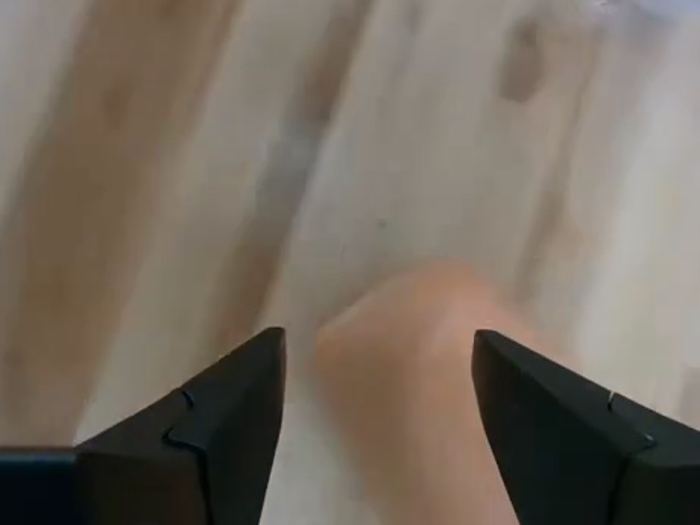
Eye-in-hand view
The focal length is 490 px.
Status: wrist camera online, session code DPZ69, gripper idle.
How far away from the viewer does pixel <81, 322> sit? (in m) Round it. Digits only.
0.15

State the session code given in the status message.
DPZ69

If you stretched a string from the point at <415, 348> straight to pixel <274, 228>, how long would it be? (in m) Round it. Digits only.
0.07

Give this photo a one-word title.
Gripper

Determine whether the point at <415, 348> or pixel <565, 452> is closer to the camera.
pixel <565, 452>

Of the two, pixel <407, 301> and pixel <110, 355>, which one is farther back?
pixel <407, 301>

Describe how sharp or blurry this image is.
Quite blurry overall

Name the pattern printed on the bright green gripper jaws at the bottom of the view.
The jaws are black and plain

